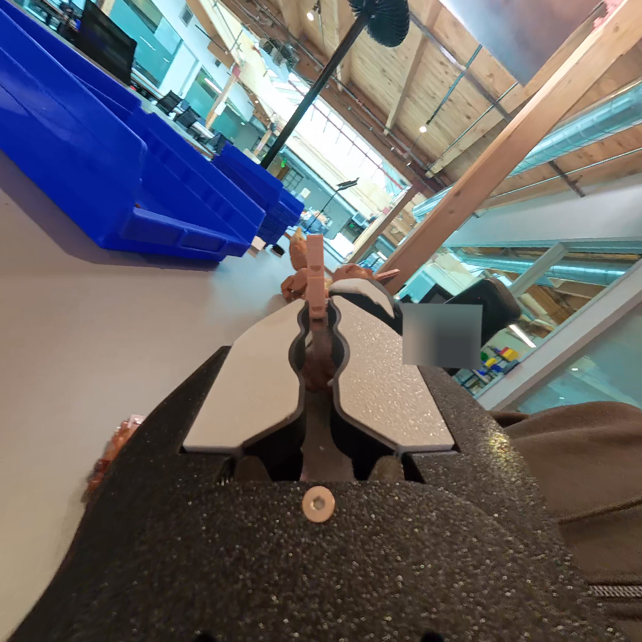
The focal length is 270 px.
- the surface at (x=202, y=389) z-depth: 3 in
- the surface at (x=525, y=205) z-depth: 149 in
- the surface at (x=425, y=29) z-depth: 106 in
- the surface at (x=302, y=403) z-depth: 3 in
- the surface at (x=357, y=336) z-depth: 4 in
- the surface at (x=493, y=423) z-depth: 3 in
